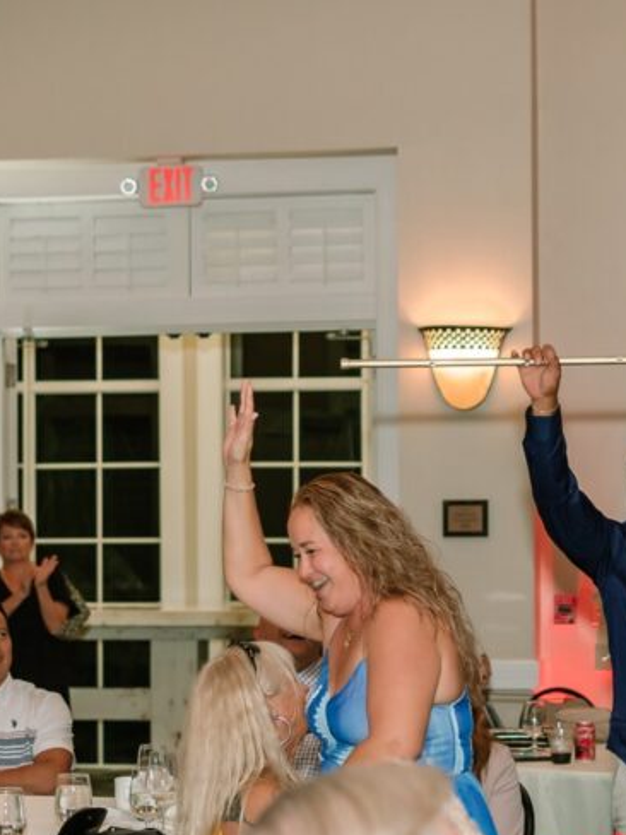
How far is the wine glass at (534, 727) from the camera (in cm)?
689.8
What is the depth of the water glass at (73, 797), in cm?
486.7
